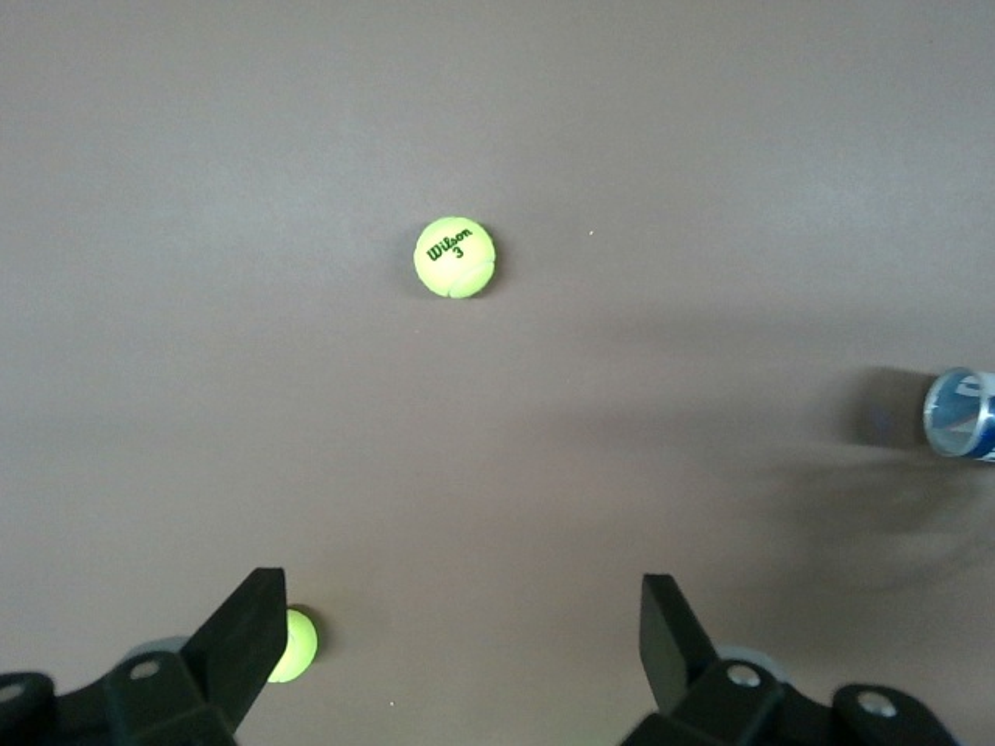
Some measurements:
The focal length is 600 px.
the ball located at (x=454, y=252) offset from gripper (L/R): 2.9cm left
approach-axis distance from fingertips to the ball located at (x=454, y=252): 33.9cm
Own-frame vertical TCP shift toward the ball located at (x=454, y=252): up
